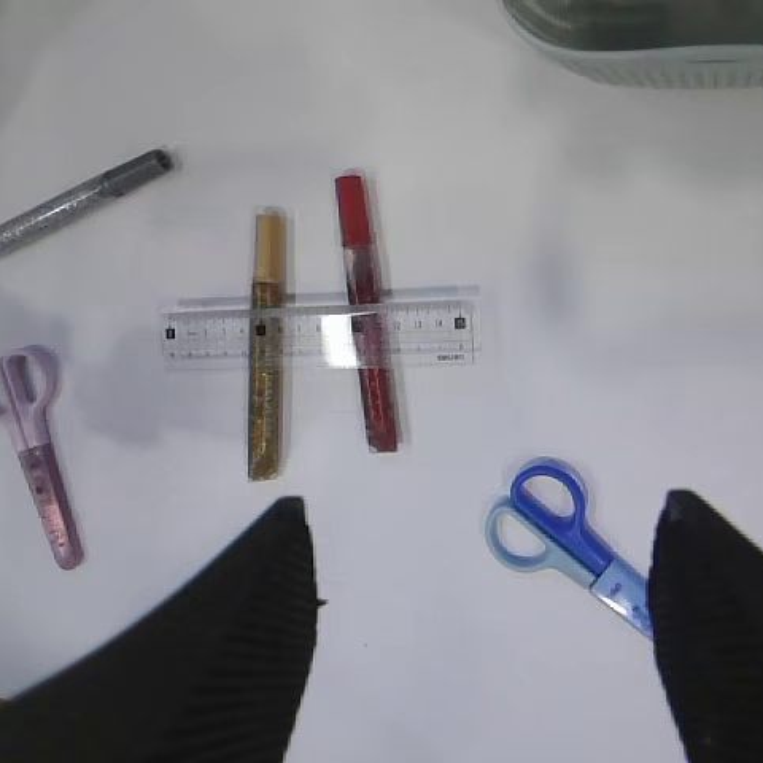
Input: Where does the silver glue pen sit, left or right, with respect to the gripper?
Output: left
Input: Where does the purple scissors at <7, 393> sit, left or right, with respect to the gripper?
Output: left
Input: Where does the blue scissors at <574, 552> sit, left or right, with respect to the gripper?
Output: right
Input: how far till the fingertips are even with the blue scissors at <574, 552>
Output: 7 inches
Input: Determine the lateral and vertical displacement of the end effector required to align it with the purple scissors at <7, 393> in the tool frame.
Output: left 10 inches; down 5 inches
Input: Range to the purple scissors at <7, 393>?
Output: 17 inches
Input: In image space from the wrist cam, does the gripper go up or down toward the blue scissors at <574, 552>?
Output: down
